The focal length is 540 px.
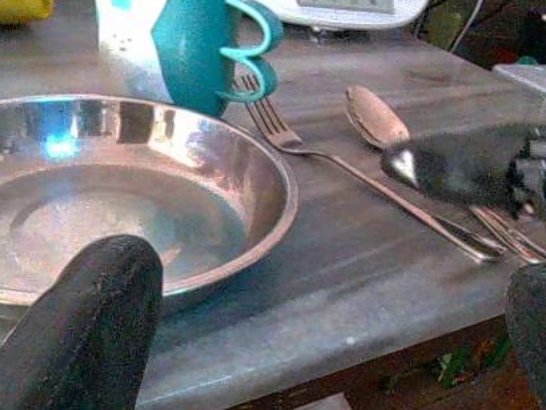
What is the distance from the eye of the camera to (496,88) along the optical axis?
525 millimetres

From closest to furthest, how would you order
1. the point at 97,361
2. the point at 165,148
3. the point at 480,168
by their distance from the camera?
the point at 97,361 → the point at 480,168 → the point at 165,148

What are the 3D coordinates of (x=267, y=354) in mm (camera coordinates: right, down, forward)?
(-2, 53, 187)

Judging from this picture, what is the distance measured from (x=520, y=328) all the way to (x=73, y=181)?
0.685 feet

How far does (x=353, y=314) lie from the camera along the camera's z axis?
0.21 meters

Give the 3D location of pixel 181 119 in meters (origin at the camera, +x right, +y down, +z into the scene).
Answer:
(-0.046, -0.043, 0.275)

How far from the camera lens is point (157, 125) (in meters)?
0.28

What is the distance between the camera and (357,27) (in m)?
0.58

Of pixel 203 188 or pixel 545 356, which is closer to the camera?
pixel 545 356

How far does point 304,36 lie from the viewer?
57.4cm

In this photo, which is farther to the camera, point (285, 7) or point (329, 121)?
point (285, 7)

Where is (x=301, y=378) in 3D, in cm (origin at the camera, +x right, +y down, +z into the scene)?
(1.0, 6.4, 19.3)

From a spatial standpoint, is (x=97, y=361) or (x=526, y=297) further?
(x=526, y=297)

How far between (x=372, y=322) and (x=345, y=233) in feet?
0.19

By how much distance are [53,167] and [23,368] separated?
8.18 inches

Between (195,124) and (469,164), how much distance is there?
5.27 inches

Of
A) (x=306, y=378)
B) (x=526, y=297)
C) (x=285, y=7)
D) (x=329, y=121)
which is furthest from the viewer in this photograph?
(x=285, y=7)

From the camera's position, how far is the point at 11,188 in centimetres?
23.5

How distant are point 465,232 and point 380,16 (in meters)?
0.39

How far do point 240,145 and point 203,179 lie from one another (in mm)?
24

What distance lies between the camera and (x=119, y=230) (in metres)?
0.23

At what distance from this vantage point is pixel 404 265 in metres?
0.24

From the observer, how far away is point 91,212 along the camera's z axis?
236 mm
